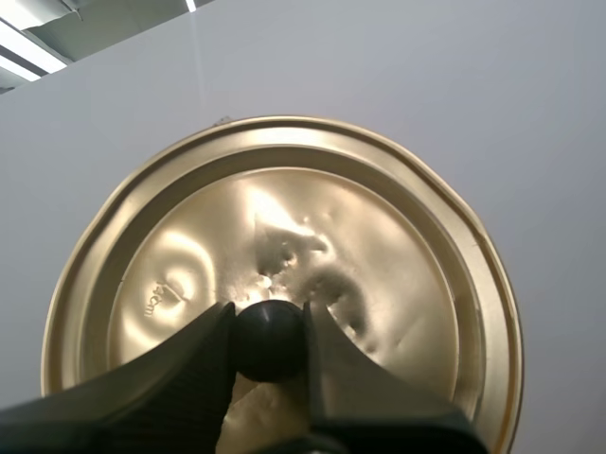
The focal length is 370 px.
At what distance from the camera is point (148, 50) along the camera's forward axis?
1.380ft

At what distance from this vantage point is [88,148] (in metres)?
0.408

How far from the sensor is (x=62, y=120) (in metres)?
0.414

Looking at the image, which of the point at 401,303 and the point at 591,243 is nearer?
the point at 401,303

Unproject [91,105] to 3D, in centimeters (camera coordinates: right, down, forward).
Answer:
(-24.5, -13.2, 41.5)

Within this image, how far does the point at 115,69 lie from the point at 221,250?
0.379m

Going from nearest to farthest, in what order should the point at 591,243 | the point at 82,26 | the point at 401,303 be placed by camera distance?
the point at 401,303
the point at 591,243
the point at 82,26

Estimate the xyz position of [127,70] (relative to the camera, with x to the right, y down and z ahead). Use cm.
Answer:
(-20.6, -17.3, 41.9)

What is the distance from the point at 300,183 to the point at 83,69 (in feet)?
1.327

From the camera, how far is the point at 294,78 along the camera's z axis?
0.404 m

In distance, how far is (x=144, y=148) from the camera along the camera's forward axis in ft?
1.326

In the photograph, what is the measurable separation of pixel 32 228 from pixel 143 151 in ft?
0.481

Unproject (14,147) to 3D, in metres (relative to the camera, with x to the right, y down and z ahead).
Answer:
(-0.330, -0.084, 0.412)

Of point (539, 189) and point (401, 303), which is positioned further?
point (539, 189)

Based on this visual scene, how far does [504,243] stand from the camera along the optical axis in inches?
13.93

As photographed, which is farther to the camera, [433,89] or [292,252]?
[433,89]

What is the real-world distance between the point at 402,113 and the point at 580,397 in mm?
335

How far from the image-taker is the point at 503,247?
35.3 cm

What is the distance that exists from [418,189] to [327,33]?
334mm

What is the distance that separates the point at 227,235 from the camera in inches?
5.83

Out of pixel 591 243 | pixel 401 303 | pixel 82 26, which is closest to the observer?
pixel 401 303

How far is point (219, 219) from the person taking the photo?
5.91 inches

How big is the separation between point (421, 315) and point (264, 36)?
0.380 meters
